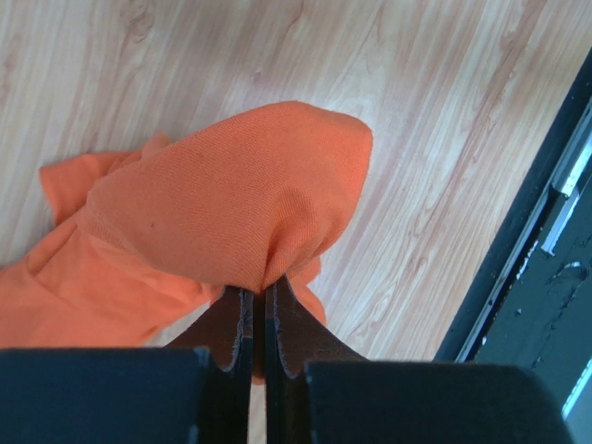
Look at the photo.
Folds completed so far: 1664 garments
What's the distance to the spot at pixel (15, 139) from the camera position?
about 30.1 centimetres

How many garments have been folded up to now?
1664 garments

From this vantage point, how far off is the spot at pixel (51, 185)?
about 30.7 centimetres

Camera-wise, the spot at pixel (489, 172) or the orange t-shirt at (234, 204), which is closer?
the orange t-shirt at (234, 204)

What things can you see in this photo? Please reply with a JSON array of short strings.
["orange fabric", "wood-grain surface", "black gripper", "dark object with metallic edges"]

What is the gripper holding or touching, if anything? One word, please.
Fabric

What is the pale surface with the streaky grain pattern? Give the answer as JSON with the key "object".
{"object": "wood-grain surface"}

